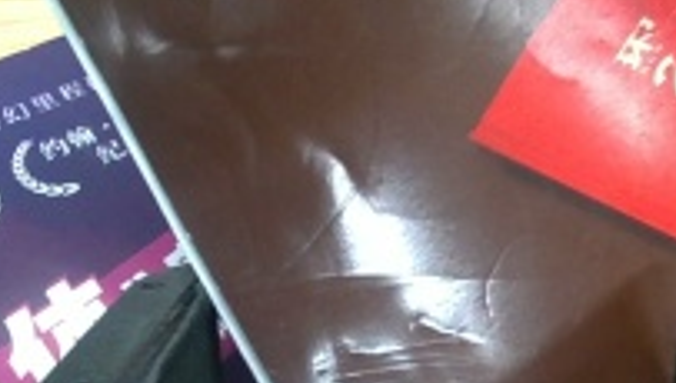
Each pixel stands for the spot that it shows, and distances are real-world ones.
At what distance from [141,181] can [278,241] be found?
43 millimetres

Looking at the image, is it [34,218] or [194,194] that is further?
[34,218]

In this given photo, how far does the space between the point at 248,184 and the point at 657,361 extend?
0.059 meters

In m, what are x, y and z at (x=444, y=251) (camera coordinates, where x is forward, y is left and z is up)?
(0.090, -0.013, -0.008)

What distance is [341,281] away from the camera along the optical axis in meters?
0.095

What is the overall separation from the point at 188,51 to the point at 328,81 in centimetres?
1.8

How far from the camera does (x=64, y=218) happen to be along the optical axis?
0.119m

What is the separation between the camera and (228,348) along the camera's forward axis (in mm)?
94

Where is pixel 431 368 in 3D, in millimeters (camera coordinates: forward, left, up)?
(96, -13, -24)

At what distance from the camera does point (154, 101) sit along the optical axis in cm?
9.2

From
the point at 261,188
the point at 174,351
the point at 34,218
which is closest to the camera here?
the point at 174,351

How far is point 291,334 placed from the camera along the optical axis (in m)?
0.091

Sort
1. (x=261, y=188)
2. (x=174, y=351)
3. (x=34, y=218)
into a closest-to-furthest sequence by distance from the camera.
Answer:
(x=174, y=351)
(x=261, y=188)
(x=34, y=218)

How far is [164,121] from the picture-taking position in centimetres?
9.2

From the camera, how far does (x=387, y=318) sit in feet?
0.315

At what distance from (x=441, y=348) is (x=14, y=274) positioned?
0.215 feet

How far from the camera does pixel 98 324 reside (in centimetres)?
7.7

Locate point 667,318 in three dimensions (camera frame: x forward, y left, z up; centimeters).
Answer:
(9.4, -4.4, -1.7)

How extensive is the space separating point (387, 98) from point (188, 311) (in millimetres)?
40

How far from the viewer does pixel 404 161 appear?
0.314 feet

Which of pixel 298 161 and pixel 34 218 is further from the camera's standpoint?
pixel 34 218
